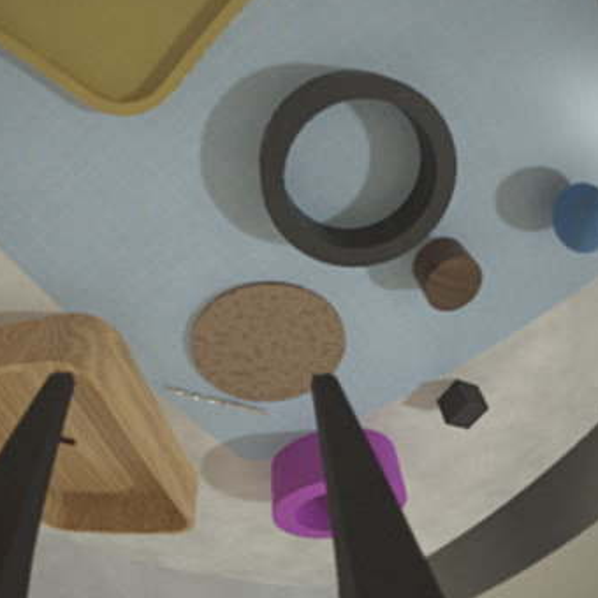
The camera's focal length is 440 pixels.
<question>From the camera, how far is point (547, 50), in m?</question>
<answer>About 0.190 meters</answer>
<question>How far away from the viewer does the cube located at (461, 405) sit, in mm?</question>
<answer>About 307 millimeters</answer>
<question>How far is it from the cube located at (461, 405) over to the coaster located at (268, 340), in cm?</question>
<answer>About 15.5 centimeters</answer>
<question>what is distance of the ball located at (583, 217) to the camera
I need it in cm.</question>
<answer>About 21.1 centimeters</answer>
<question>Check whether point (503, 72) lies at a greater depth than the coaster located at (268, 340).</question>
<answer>No</answer>
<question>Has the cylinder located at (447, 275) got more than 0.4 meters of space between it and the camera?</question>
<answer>No</answer>
